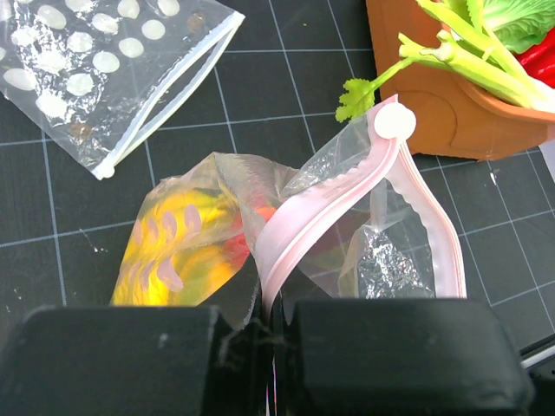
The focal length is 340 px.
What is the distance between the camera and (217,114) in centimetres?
43.7

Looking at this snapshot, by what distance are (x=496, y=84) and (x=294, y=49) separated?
11.25 inches

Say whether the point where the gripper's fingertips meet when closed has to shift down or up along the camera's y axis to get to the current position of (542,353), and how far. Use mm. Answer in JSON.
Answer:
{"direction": "down", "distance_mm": 189}

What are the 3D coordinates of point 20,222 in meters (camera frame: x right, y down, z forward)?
(-0.260, 0.013, 0.339)

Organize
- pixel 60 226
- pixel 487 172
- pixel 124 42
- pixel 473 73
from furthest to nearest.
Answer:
pixel 487 172 → pixel 124 42 → pixel 60 226 → pixel 473 73

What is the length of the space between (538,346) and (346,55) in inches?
20.56

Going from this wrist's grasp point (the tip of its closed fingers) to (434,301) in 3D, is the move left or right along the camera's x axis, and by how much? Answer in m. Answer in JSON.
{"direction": "right", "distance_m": 0.019}

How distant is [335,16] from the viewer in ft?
1.795

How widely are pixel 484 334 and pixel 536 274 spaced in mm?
637

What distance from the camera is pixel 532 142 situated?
458mm

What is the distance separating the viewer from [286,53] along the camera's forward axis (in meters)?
0.497

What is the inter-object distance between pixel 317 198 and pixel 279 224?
0.048ft

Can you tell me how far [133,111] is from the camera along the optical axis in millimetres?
391

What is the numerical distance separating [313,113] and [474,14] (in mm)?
229

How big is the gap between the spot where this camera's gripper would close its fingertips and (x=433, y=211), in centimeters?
7.6

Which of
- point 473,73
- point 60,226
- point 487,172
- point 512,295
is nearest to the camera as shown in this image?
point 473,73

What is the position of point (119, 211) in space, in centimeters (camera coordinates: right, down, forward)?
(-17.4, 0.1, 37.0)

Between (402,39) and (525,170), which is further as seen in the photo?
(525,170)

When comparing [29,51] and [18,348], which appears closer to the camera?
[18,348]

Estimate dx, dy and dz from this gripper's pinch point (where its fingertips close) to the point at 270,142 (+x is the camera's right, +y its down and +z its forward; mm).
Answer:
(-8, -107, 300)

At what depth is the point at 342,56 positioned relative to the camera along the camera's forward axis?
20.77 inches

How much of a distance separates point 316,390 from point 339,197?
0.268 ft

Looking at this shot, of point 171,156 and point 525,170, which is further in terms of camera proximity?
point 525,170

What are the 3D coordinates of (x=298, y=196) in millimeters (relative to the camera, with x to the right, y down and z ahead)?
(7, -4, 111)

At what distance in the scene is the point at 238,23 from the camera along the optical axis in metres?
0.414

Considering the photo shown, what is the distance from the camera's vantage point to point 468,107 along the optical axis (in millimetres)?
368

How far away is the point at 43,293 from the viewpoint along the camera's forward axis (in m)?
0.329
